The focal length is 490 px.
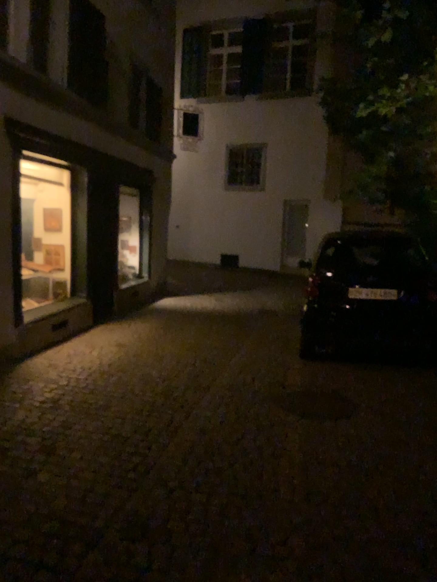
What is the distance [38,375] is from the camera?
15.5 feet

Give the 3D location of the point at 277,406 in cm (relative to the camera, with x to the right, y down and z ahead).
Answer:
(52, 107, 428)

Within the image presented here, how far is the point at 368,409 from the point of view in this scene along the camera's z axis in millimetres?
4219

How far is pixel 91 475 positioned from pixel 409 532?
183 centimetres

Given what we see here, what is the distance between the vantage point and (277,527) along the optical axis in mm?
2547

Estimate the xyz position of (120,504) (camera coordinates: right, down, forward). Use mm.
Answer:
(-539, 1224, 2725)

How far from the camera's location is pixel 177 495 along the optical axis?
2832 mm

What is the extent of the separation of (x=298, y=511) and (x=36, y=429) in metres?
1.96

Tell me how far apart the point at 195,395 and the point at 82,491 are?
5.88 ft

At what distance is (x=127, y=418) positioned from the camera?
390cm

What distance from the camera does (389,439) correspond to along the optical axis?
11.9ft

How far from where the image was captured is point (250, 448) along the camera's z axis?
3.46 metres

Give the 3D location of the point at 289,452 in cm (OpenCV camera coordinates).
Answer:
(50, 117, 340)

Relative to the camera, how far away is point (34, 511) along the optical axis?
2.61 meters

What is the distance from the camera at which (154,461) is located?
10.6 ft
